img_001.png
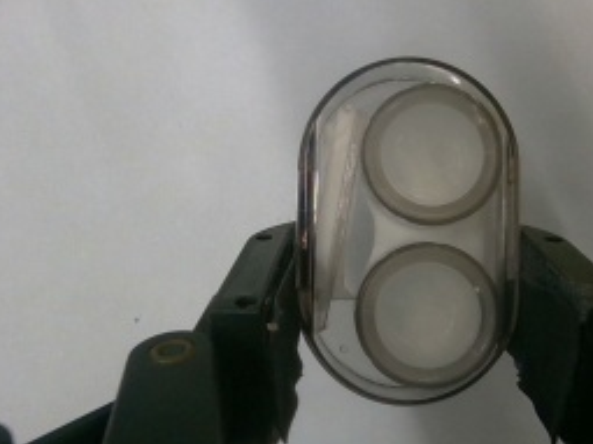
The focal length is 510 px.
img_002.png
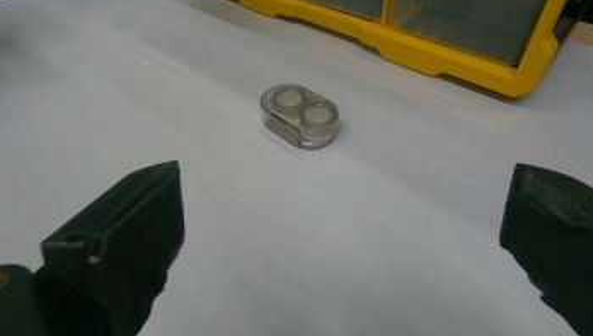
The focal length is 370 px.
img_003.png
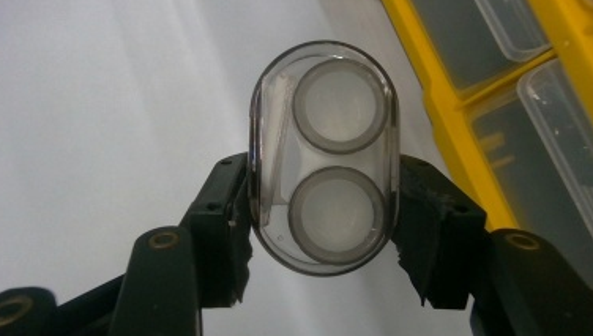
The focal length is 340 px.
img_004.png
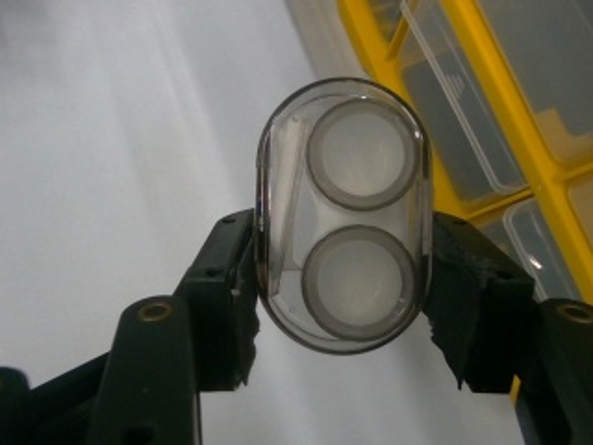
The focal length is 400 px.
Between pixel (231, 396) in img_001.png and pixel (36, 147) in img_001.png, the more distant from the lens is pixel (36, 147) in img_001.png.
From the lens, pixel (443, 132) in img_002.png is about 10.9 inches away.
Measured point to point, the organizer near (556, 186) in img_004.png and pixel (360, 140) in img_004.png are 5.0 inches apart.
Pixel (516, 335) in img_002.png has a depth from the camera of 7.0 inches.
